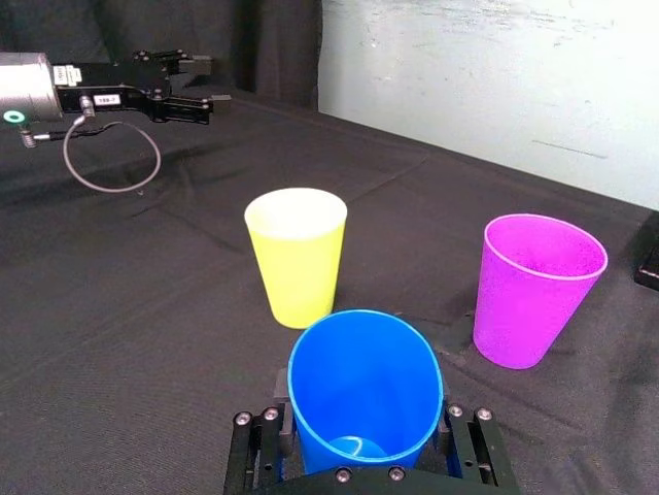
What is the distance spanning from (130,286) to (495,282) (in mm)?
272

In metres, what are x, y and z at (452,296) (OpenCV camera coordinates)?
(0.092, 0.033, 0.312)

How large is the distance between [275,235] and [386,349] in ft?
0.306

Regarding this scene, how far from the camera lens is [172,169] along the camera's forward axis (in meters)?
0.508

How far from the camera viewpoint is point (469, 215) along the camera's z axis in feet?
1.357

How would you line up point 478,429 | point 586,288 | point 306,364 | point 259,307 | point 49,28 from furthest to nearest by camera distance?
point 49,28, point 259,307, point 586,288, point 306,364, point 478,429

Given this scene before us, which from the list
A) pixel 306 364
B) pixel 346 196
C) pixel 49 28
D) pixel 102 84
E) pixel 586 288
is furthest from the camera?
pixel 49 28

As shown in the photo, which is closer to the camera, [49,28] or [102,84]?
[102,84]

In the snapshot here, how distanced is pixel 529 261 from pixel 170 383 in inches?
9.42

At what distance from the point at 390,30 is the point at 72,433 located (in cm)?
88.2

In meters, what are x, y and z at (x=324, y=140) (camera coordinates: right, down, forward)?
(-0.013, -0.165, 0.591)

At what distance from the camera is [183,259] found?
352 mm

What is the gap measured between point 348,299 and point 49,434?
0.200 meters

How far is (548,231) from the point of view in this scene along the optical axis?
24.9cm

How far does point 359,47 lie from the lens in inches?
35.97

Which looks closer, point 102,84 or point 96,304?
point 96,304

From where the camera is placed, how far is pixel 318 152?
553 millimetres

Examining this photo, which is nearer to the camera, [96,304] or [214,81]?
[96,304]

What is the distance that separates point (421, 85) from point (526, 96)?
0.724 feet

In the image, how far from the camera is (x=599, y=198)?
44.1cm

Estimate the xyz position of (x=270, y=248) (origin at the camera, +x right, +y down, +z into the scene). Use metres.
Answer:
(-0.037, -0.004, 0.237)

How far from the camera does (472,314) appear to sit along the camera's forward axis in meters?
0.294

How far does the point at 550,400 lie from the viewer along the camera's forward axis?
0.773 ft
